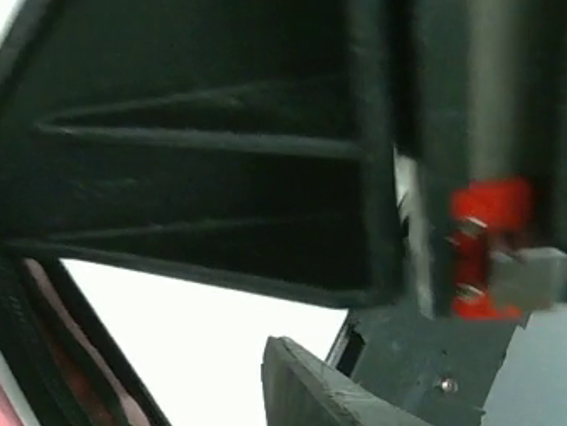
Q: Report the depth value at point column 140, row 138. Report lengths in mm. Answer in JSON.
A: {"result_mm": 100}
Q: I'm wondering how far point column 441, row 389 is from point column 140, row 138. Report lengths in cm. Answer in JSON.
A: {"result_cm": 41.9}
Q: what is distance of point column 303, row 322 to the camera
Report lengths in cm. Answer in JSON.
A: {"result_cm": 40.1}
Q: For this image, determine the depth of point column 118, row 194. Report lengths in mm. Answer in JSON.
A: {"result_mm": 109}
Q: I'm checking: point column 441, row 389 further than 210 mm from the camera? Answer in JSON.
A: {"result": true}
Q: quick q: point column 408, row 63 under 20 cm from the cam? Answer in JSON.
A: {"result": true}
